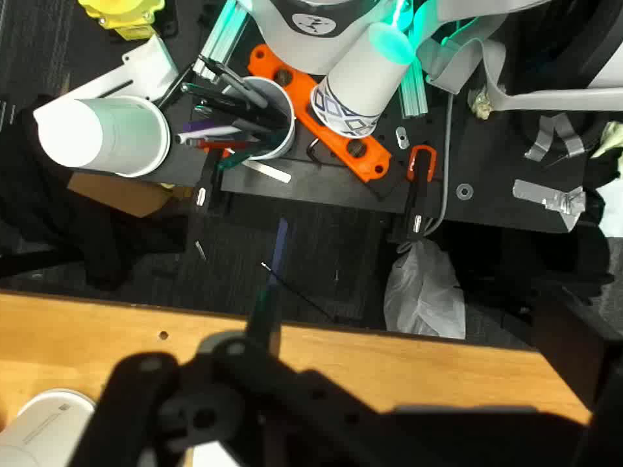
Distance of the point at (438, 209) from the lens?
Close to 0.551 m.
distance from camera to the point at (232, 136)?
The point at (232, 136) sits about 0.475 m away.
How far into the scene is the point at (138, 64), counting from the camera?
Close to 0.536 m.
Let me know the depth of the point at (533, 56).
Around 0.463 m.
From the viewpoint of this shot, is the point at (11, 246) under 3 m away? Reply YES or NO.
YES.
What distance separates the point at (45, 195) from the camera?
That's 1.339 m.
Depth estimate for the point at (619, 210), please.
The camera is 1.241 m from the point at (619, 210).
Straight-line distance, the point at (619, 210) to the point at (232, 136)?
About 1.175 m apart.
